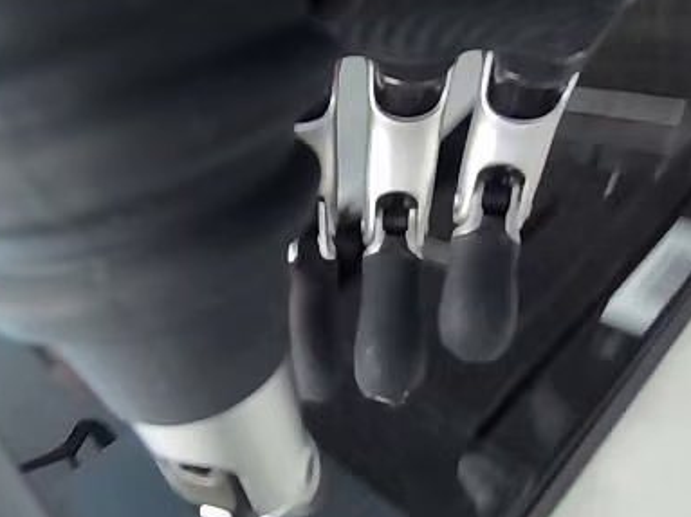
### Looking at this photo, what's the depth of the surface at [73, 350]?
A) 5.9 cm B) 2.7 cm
A

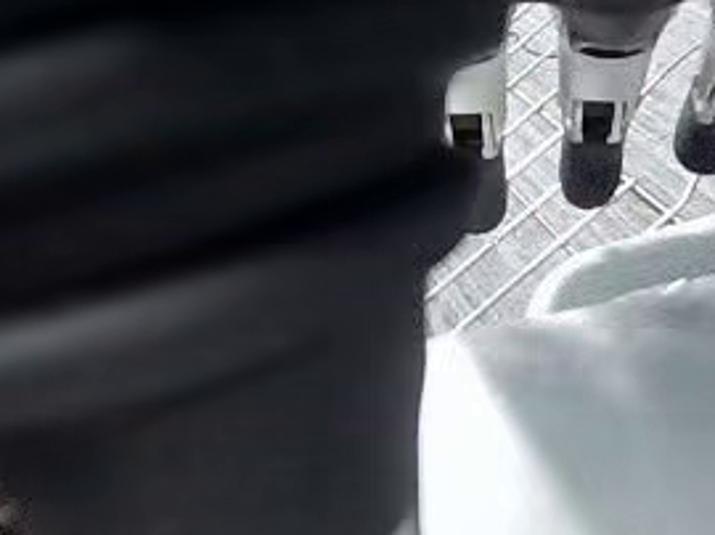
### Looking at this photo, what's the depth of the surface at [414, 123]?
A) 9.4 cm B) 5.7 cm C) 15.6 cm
B

